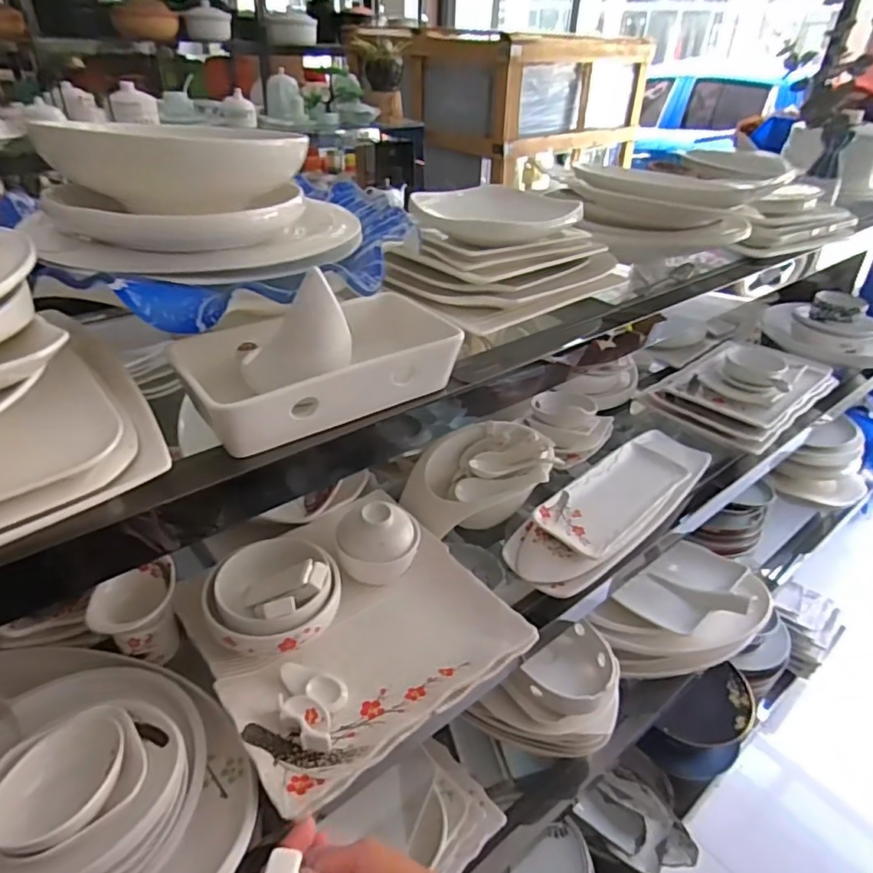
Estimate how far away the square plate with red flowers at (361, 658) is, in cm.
70.9
